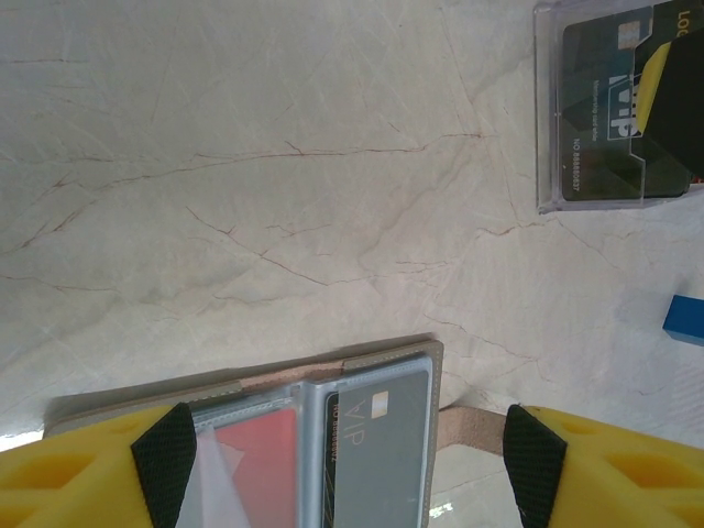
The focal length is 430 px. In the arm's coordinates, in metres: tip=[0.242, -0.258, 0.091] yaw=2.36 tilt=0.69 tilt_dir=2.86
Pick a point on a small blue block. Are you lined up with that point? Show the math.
Small blue block: pixel (684, 319)
Going straight down, the gripper lands at: (225, 341)
Error right in the image ≈ 0.378 m
Error up in the image ≈ -0.050 m, after correcting for the viewing angle (in raw pixels, the point is above the landing spot)
Image right, in the arm's axes = (cos(yaw), sin(yaw)) = (cos(2.36), sin(2.36)) = (-0.710, 0.704)
Image up, in the arm's axes = (-sin(yaw), cos(yaw)) = (-0.704, -0.710)
Move = error right · image right + error up · image up = 0.378 · (-0.710, 0.704) + (-0.050) · (-0.704, -0.710) = (-0.233, 0.302) m
New position = tip + move = (0.242, -0.258) + (-0.233, 0.302) = (0.009, 0.044) m
Distance to move = √((-0.233)² + 0.302²) = 0.381 m
Lined up (within 0.02 m)? 0.381 ≥ 0.02, so no
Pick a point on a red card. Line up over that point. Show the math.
Red card: pixel (255, 468)
Going straight down, the gripper lands at: (225, 341)
Error right in the image ≈ 0.005 m
Error up in the image ≈ -0.045 m
Image right, in the arm's axes = (cos(yaw), sin(yaw)) = (cos(2.36), sin(2.36)) = (-0.710, 0.704)
Image up, in the arm's axes = (-sin(yaw), cos(yaw)) = (-0.704, -0.710)
Move = error right · image right + error up · image up = 0.005 · (-0.710, 0.704) + (-0.045) · (-0.704, -0.710) = (0.028, 0.035) m
New position = tip + move = (0.242, -0.258) + (0.028, 0.035) = (0.270, -0.223) m
Distance to move = √(0.028² + 0.035²) = 0.045 m
Already lined up (within 0.02 m)? 0.045 ≥ 0.02, so no
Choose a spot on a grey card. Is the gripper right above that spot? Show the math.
Grey card: pixel (380, 451)
Going straight down, the gripper lands at: (225, 341)
Error right in the image ≈ 0.061 m
Error up in the image ≈ -0.059 m
Image right, in the arm's axes = (cos(yaw), sin(yaw)) = (cos(2.36), sin(2.36)) = (-0.710, 0.704)
Image up, in the arm's axes = (-sin(yaw), cos(yaw)) = (-0.704, -0.710)
Move = error right · image right + error up · image up = 0.061 · (-0.710, 0.704) + (-0.059) · (-0.704, -0.710) = (-0.002, 0.085) m
New position = tip + move = (0.242, -0.258) + (-0.002, 0.085) = (0.240, -0.173) m
Distance to move = √((-0.002)² + 0.085²) = 0.085 m
Lined up (within 0.02 m)? 0.085 ≥ 0.02, so no
